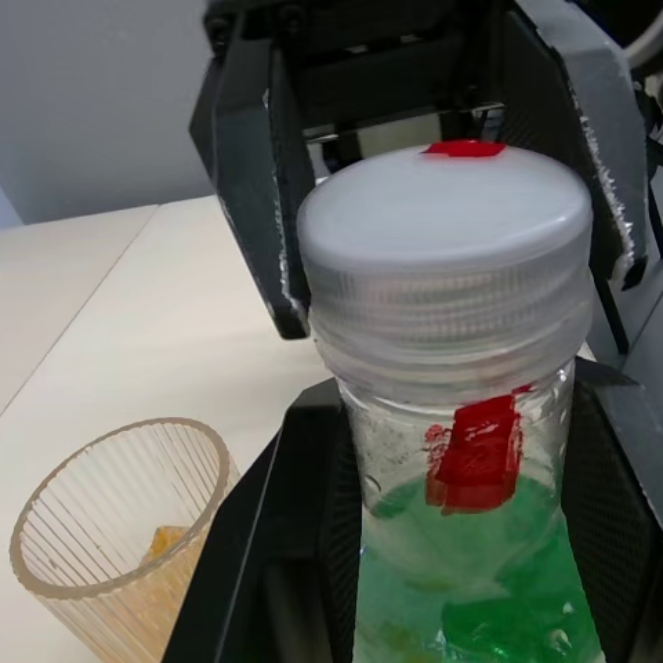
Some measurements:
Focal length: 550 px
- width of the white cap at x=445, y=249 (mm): 32
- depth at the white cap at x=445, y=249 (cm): 5.5
